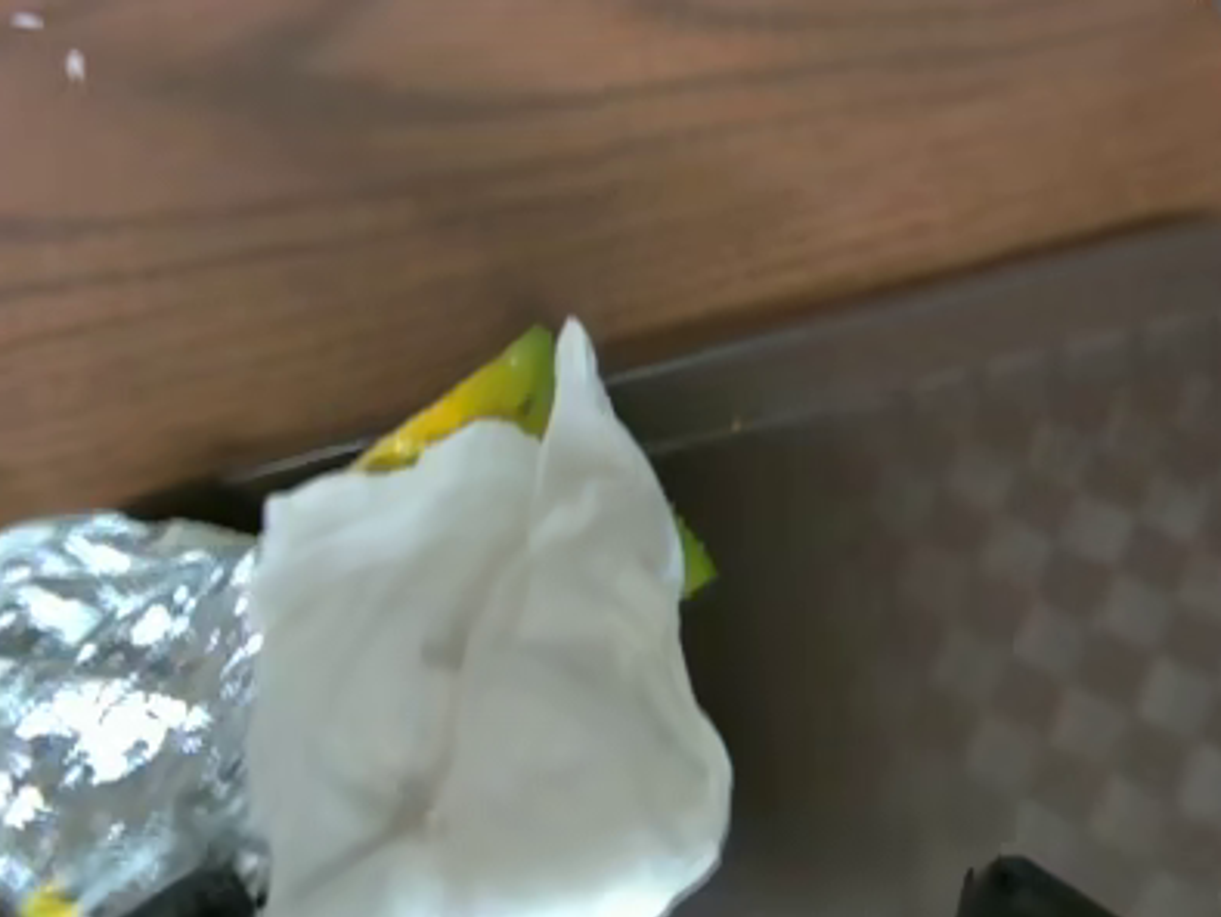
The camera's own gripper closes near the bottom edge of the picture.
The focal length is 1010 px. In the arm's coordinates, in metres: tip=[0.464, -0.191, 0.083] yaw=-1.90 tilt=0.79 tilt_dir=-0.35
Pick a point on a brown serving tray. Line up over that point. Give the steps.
Brown serving tray: at (1073, 621)
Going straight down, the gripper lands at: (594, 913)
Offset right in the image ≈ 0.091 m
Offset up in the image ≈ 0.053 m
Image right, in the arm's axes = (cos(yaw), sin(yaw)) = (cos(-1.90), sin(-1.90)) = (-0.323, -0.946)
Image up, in the arm's axes = (-sin(yaw), cos(yaw)) = (0.946, -0.323)
Move = offset right × image right + offset up × image up = 0.091 × (-0.323, -0.946) + 0.053 × (0.946, -0.323) = (0.021, -0.103) m
Target = tip + move = (0.464, -0.191) + (0.021, -0.103) = (0.485, -0.294) m
Length of the move = √(0.021² + (-0.103)²) = 0.105 m
Lined up to begin with (within 0.02 m)? 0.105 ≥ 0.02, so no
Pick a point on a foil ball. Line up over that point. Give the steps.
Foil ball: at (82, 698)
Going straight down, the gripper lands at: (594, 913)
Offset right in the image ≈ -0.066 m
Offset up in the image ≈ 0.025 m
Image right, in the arm's axes = (cos(yaw), sin(yaw)) = (cos(-1.90), sin(-1.90)) = (-0.323, -0.946)
Image up, in the arm's axes = (-sin(yaw), cos(yaw)) = (0.946, -0.323)
Move = offset right × image right + offset up × image up = -0.066 × (-0.323, -0.946) + 0.025 × (0.946, -0.323) = (0.045, 0.054) m
Target = tip + move = (0.464, -0.191) + (0.045, 0.054) = (0.509, -0.137) m
Length of the move = √(0.045² + 0.054²) = 0.070 m
Lined up to begin with (within 0.02 m)? 0.070 ≥ 0.02, so no
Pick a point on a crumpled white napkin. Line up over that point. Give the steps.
Crumpled white napkin: at (484, 745)
Going straight down, the gripper lands at: (594, 913)
Offset right in the image ≈ -0.017 m
Offset up in the image ≈ 0.024 m
Image right, in the arm's axes = (cos(yaw), sin(yaw)) = (cos(-1.90), sin(-1.90)) = (-0.323, -0.946)
Image up, in the arm's axes = (-sin(yaw), cos(yaw)) = (0.946, -0.323)
Move = offset right × image right + offset up × image up = -0.017 × (-0.323, -0.946) + 0.024 × (0.946, -0.323) = (0.028, 0.008) m
Target = tip + move = (0.464, -0.191) + (0.028, 0.008) = (0.492, -0.183) m
Length of the move = √(0.028² + 0.008²) = 0.029 m
Lined up to begin with (within 0.02 m)? 0.029 ≥ 0.02, so no
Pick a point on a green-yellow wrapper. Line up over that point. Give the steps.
Green-yellow wrapper: at (497, 391)
Going straight down, the gripper lands at: (594, 913)
Offset right in the image ≈ -0.017 m
Offset up in the image ≈ 0.085 m
Image right, in the arm's axes = (cos(yaw), sin(yaw)) = (cos(-1.90), sin(-1.90)) = (-0.323, -0.946)
Image up, in the arm's axes = (-sin(yaw), cos(yaw)) = (0.946, -0.323)
Move = offset right × image right + offset up × image up = -0.017 × (-0.323, -0.946) + 0.085 × (0.946, -0.323) = (0.086, -0.011) m
Target = tip + move = (0.464, -0.191) + (0.086, -0.011) = (0.550, -0.202) m
Length of the move = √(0.086² + (-0.011)²) = 0.087 m
Lined up to begin with (within 0.02 m)? 0.087 ≥ 0.02, so no
